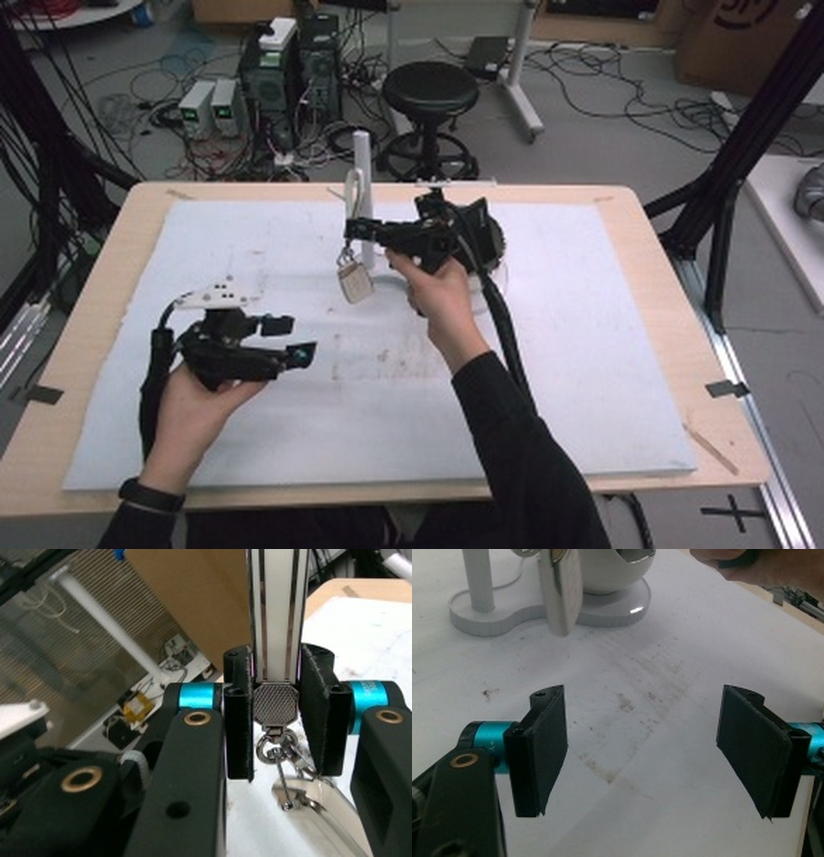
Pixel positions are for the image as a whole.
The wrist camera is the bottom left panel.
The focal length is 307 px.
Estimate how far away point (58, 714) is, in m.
1.119
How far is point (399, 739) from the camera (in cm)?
6.3
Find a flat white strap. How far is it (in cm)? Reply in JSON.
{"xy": [276, 604], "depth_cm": 9.5}
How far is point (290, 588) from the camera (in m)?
0.092
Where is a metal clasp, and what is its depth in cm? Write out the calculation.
Position in the image: (276, 705)
Edge pixels: (276, 683), (276, 727)
Span in pixels = 727 - 683 = 44 px
Physical span ≈ 1.5 cm
Depth = focal length · physical span / span in pixels = 307 · 1.5 / 44 = 10.5 cm
